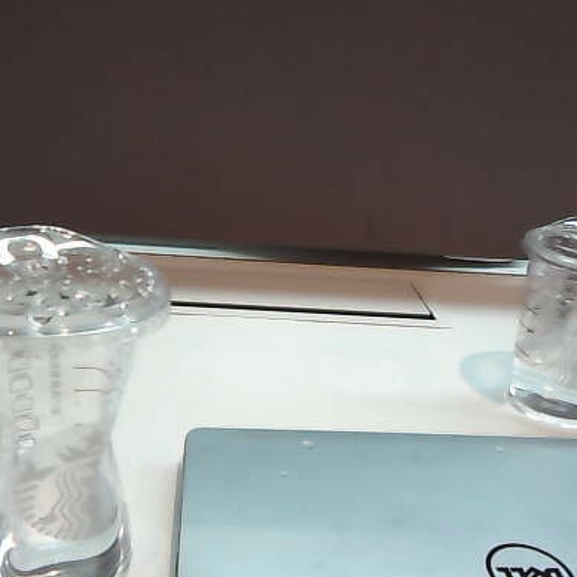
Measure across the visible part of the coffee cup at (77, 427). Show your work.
Actual span ≈ 16.5 cm
Endpoints: (17, 228), (121, 571)
Span in pixels = √((121 - 17)² + (571 - 228)²) = 358 px
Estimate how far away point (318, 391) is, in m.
0.49
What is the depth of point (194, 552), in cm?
31.2
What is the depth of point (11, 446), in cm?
24.6
